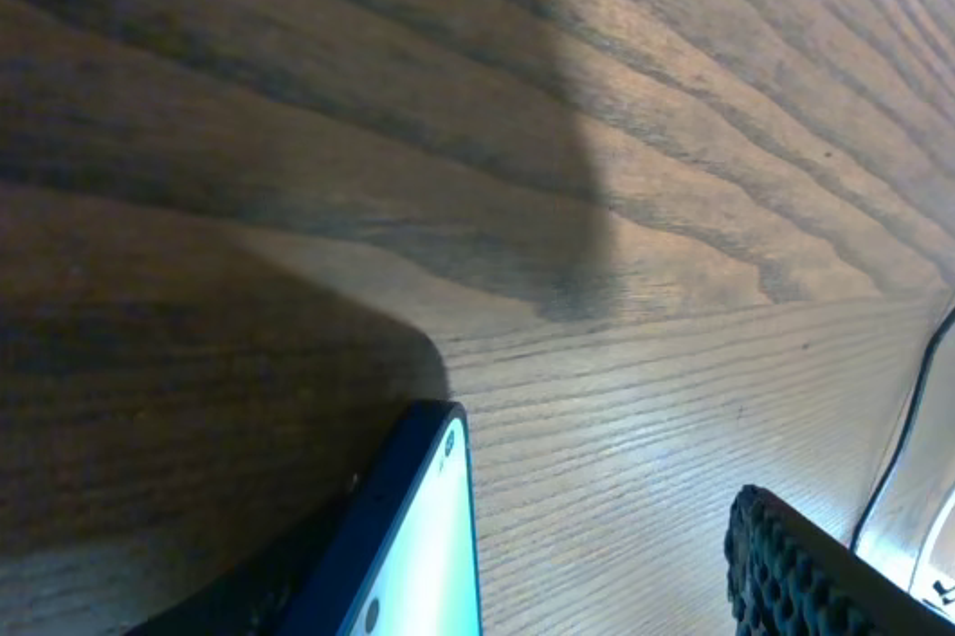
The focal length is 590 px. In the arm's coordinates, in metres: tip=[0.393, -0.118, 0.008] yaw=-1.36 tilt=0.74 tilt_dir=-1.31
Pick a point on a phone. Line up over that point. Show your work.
Phone: at (393, 584)
Going straight down, the gripper lands at: (473, 456)
Offset right in the picture ≈ -0.029 m
Offset up in the picture ≈ 0.010 m (measured in the arm's xy plane; from this camera angle, the point appears below the landing spot)
Picture right, in the arm's axes = (cos(yaw), sin(yaw)) = (cos(-1.36), sin(-1.36)) = (0.209, -0.978)
Picture up, in the arm's axes = (-sin(yaw), cos(yaw)) = (0.978, 0.209)
Move = offset right · picture right + offset up · picture up = -0.029 · (0.209, -0.978) + 0.010 · (0.978, 0.209) = (0.004, 0.030) m
Goal = tip + move = (0.393, -0.118) + (0.004, 0.030) = (0.397, -0.088) m
Length of the move = √(0.004² + 0.030²) = 0.030 m
Lined up before the move (within 0.02 m)? 0.030 ≥ 0.02, so no
